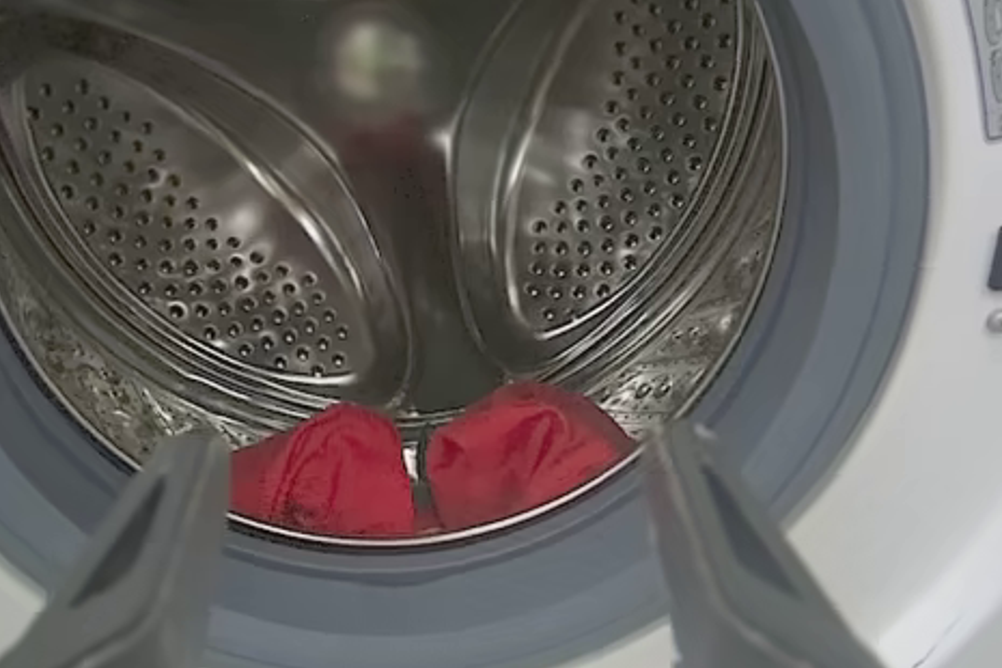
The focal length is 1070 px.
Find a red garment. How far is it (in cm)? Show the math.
Location: (526, 440)
Endpoints: (431, 492), (601, 407)
Size in the image = √((601 - 431)² + (492 - 407)²) = 190 px
Real size ≈ 9.7 cm
Distance from the camera = focal length · real size / size in the image = 1070 · 9.7 / 190 = 54.6 cm
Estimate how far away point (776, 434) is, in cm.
37.2
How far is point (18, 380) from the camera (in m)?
0.417
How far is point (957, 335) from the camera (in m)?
0.358
